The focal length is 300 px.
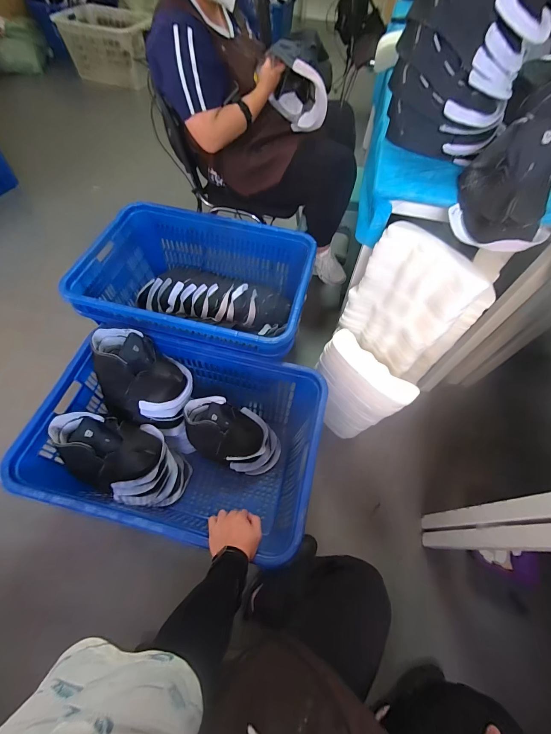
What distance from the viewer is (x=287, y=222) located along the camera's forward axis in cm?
180.0

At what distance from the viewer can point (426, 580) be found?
1005 mm

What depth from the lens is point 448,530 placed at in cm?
95.7

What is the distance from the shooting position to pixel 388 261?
80.9 cm

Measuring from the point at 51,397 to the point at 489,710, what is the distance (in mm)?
1130

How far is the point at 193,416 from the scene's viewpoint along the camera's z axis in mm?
1043

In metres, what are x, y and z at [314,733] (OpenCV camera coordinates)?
(0.051, 0.483, 0.399)

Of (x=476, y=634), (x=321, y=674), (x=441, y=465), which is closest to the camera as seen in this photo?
(x=321, y=674)

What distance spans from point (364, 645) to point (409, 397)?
1.769 ft

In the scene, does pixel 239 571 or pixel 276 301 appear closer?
pixel 239 571

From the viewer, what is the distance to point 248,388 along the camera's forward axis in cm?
108.3

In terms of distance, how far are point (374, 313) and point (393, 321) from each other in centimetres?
6.6

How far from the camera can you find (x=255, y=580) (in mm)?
922

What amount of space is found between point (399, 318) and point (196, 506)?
36.10 inches

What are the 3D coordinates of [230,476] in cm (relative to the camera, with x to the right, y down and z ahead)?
(-16.6, 40.2, 111.8)

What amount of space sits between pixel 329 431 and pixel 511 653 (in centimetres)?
86.1

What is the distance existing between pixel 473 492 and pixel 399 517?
0.327 metres

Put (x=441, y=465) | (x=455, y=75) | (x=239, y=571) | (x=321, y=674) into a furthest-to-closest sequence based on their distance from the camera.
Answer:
(x=441, y=465) > (x=455, y=75) > (x=239, y=571) > (x=321, y=674)

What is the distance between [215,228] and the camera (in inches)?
47.13

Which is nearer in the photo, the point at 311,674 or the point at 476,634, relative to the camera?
the point at 311,674

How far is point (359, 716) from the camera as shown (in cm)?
42.2

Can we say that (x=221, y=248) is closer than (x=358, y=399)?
No

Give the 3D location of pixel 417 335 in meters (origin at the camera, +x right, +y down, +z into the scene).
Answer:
(0.402, -0.090, 0.862)
